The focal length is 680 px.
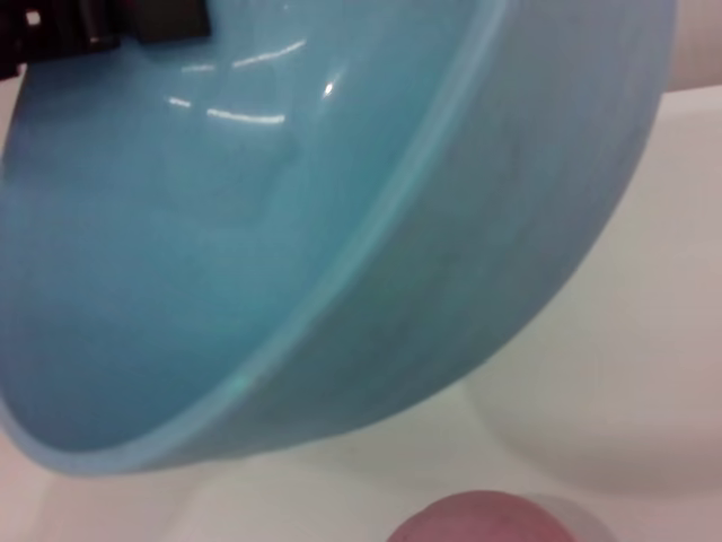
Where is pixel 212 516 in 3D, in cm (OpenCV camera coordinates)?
(-7.1, 11.1, 31.2)

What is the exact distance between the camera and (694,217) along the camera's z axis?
11.75 inches

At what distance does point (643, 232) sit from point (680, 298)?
4.1cm

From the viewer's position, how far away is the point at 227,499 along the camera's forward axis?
12.34 inches

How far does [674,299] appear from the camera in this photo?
274mm

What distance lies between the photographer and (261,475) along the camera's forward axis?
1.028 ft

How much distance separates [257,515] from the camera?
11.93 inches

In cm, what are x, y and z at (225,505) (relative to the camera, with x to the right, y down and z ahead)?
(-6.5, 10.6, 31.3)

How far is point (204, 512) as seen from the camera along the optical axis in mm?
315

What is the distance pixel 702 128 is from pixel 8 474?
407 millimetres

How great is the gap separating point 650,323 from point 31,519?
318 mm

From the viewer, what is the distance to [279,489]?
30.6 centimetres

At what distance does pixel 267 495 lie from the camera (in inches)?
12.06

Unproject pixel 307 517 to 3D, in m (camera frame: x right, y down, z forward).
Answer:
(-0.026, 0.104, 0.291)

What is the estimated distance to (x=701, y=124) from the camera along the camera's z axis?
12.65 inches
